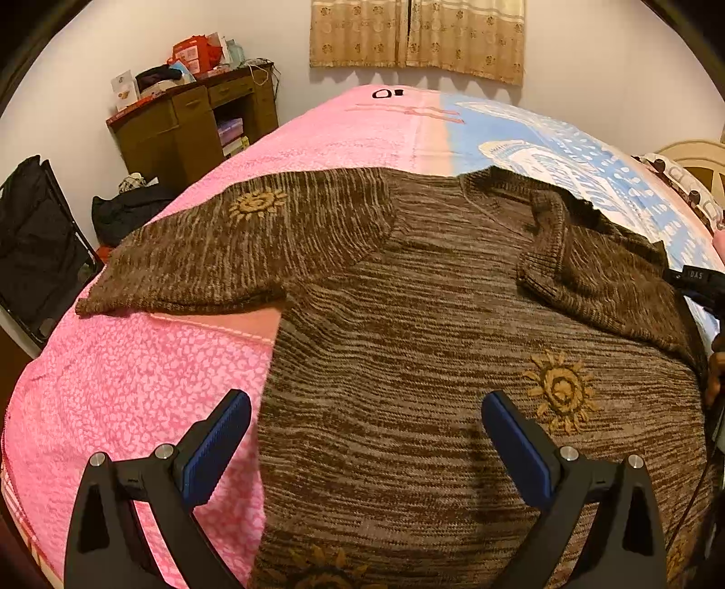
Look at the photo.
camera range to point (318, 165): 28.7 centimeters
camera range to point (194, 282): 16.8 centimeters
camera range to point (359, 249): 18.8 centimeters
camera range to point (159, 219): 24.0 centimeters
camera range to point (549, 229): 19.1 centimeters
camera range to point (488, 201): 24.7 centimeters
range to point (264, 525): 8.7 centimeters
